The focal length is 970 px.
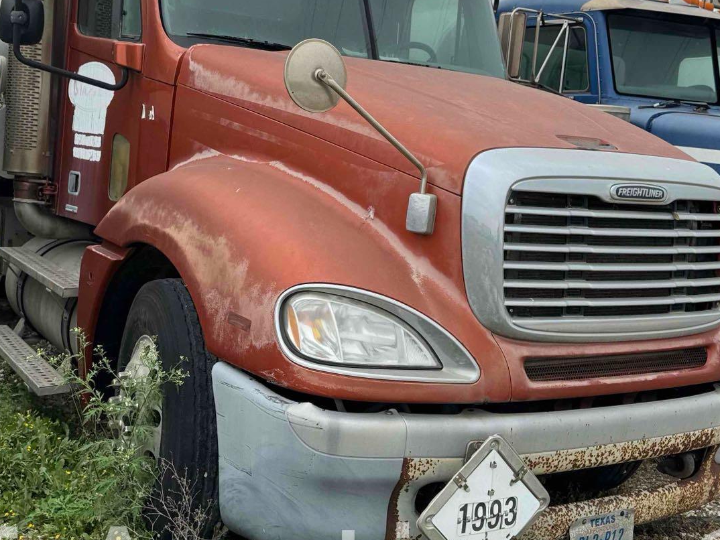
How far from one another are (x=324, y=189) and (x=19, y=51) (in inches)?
76.4

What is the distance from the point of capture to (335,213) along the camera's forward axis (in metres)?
3.25

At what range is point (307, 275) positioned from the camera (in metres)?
2.92

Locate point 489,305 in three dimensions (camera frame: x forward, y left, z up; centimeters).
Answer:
(296, -39, -10)

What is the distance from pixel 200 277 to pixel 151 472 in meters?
0.78

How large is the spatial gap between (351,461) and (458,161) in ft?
3.23

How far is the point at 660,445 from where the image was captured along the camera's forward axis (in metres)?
3.27

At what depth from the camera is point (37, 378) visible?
14.5ft

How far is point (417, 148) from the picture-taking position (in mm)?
3154

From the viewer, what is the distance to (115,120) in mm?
4711

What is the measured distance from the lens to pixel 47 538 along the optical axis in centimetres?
363

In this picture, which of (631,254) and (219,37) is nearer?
(631,254)

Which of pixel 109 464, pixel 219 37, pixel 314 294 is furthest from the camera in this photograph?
pixel 219 37

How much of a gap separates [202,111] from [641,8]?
3.90m

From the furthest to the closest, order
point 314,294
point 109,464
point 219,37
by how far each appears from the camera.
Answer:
1. point 219,37
2. point 109,464
3. point 314,294

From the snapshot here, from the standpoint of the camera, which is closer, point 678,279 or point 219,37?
point 678,279

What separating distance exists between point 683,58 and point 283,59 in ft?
12.8

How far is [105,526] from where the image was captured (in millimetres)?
3585

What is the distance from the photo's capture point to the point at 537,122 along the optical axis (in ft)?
11.5

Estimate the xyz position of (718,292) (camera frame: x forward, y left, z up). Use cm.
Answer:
(354, -129, -8)

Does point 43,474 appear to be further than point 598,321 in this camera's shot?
Yes

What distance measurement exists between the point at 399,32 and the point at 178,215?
5.41 ft

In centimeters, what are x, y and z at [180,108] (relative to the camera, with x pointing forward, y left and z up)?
(414, 78, 70)
